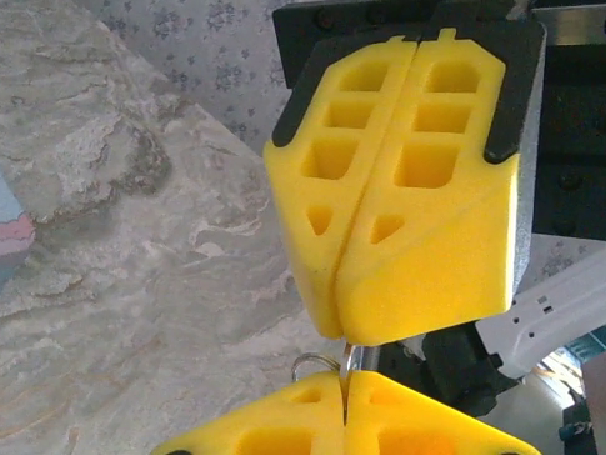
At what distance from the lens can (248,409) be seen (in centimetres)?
7.7

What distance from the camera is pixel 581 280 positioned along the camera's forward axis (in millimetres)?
413

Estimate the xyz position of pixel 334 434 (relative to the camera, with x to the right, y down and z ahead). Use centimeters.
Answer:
(0.4, 2.9, 6.9)

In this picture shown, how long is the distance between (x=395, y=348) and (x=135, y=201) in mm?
347

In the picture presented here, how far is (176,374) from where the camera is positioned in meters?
0.411

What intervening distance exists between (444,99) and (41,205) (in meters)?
0.421

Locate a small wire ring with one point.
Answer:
(307,363)

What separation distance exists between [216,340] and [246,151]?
12.69 inches

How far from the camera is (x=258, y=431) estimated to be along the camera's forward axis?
2.84 inches

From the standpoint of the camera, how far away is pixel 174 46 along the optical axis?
0.739 m

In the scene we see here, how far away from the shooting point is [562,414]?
2.650ft

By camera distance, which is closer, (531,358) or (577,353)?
(531,358)

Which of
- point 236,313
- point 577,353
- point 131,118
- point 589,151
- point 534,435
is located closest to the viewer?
point 589,151

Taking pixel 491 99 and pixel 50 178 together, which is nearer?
pixel 491 99

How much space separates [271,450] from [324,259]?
30mm

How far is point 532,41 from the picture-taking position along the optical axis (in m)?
0.095

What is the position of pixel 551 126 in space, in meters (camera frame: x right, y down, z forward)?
(0.067, -0.027, 0.127)

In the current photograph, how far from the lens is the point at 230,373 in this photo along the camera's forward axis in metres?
0.445
